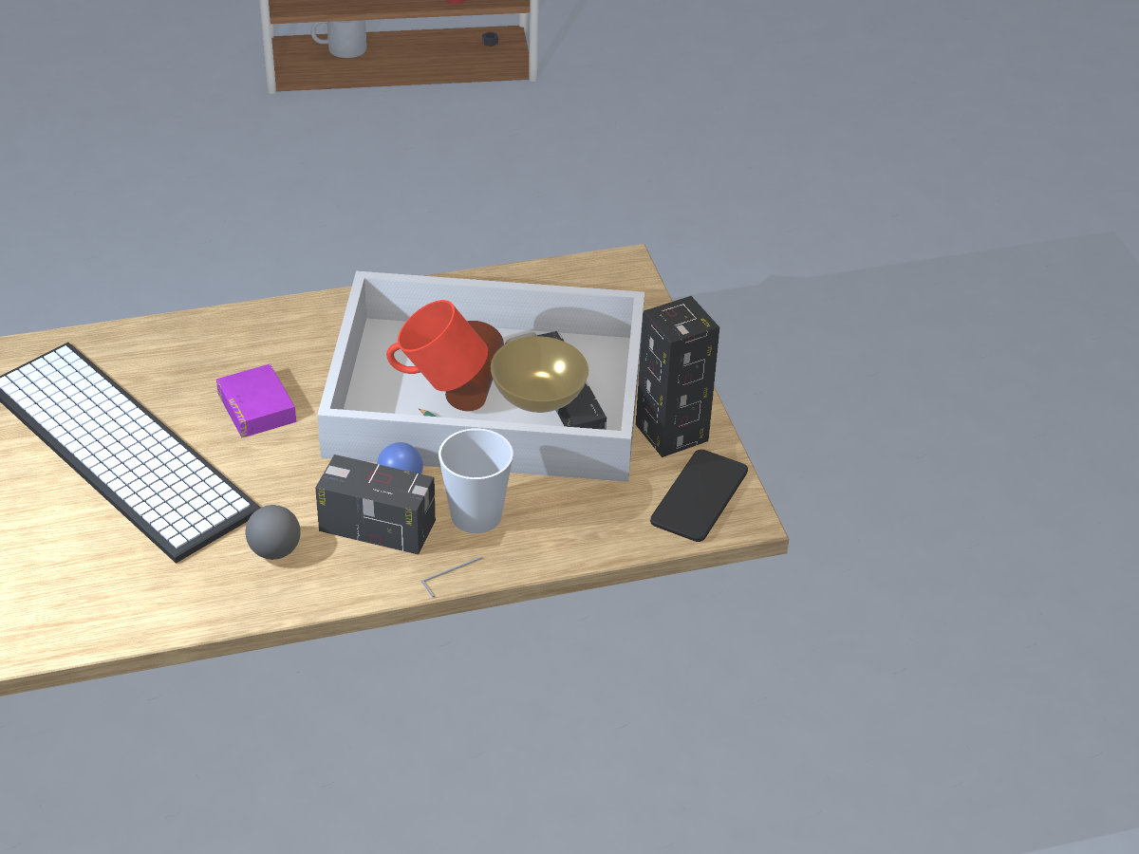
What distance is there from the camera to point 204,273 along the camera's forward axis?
12.497ft

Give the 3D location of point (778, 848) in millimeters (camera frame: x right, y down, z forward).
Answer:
(302, 609, 2853)

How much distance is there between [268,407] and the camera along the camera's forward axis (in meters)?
2.589

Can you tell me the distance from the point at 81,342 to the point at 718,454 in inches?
35.12

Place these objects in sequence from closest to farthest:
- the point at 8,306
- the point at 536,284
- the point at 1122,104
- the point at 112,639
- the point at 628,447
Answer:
the point at 112,639 → the point at 628,447 → the point at 536,284 → the point at 8,306 → the point at 1122,104

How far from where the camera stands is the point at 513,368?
261.4 centimetres

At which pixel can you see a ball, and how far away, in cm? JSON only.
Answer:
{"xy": [272, 531], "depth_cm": 238.1}

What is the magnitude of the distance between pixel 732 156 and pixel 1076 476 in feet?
3.618

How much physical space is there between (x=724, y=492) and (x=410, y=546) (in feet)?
1.341

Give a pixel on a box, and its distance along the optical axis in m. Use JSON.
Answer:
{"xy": [376, 504], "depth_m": 2.400}

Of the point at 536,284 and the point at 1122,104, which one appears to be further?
the point at 1122,104

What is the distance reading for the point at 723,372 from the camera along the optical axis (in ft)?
11.917

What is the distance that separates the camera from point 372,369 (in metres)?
2.690

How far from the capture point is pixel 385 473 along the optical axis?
2.433 meters

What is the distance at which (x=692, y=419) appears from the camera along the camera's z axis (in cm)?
256.0

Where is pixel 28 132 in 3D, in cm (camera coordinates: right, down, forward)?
(-113.7, -61.9, 414.8)

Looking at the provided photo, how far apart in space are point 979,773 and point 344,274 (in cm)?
158.0

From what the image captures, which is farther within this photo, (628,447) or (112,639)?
(628,447)

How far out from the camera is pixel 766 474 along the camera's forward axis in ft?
11.262
